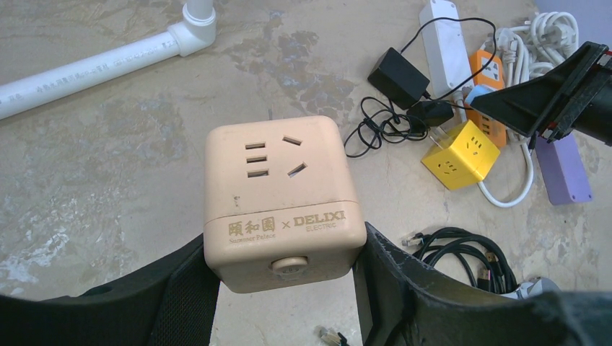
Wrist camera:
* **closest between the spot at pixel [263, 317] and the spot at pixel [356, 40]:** The spot at pixel [263, 317].
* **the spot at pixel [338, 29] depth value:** 44.0 cm.
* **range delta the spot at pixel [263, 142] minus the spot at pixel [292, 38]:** -29.2 cm.
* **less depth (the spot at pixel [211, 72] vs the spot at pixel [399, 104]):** The spot at pixel [211, 72].
